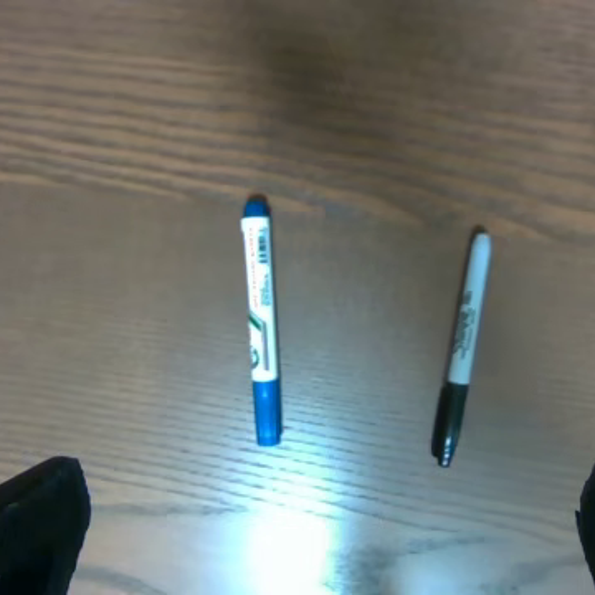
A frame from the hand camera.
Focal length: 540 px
L/R of the marker seen at (478, 265) w.r.t. gripper:
right
the marker seen at (478, 265) distance to camera (mm):
306
